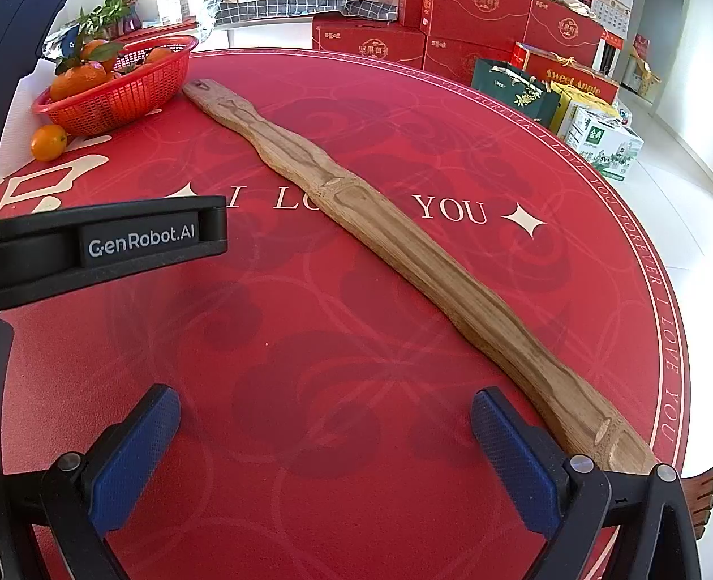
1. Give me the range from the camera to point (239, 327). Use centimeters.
Close to 13.5 centimeters.
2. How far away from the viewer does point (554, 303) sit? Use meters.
Estimated at 0.151 meters.
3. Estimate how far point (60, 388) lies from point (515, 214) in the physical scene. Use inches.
That's roughly 9.9 inches.
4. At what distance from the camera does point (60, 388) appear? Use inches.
Somewhere near 4.1 inches.
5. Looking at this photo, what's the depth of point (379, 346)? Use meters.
Point (379, 346) sits about 0.134 meters away.
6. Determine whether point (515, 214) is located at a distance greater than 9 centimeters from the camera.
Yes
